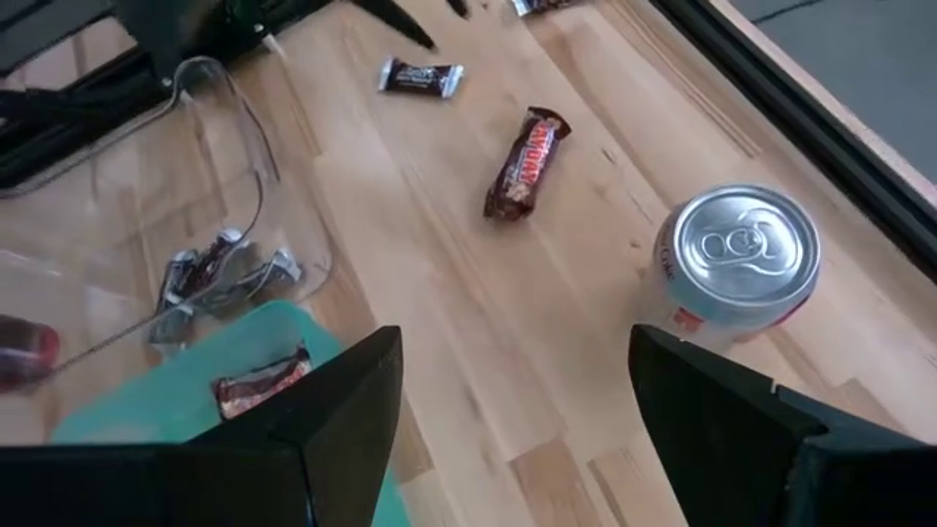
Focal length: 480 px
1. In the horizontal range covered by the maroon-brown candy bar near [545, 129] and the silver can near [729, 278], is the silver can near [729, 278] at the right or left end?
Right.
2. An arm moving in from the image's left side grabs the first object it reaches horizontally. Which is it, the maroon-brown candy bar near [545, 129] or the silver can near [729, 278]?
The maroon-brown candy bar.
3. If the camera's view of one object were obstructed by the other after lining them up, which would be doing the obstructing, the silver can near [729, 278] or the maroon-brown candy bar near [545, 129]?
The silver can.
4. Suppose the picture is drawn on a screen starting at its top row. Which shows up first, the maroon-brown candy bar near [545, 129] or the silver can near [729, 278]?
The maroon-brown candy bar.
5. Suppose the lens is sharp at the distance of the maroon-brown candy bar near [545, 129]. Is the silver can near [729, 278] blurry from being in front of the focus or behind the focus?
In front of the focus.
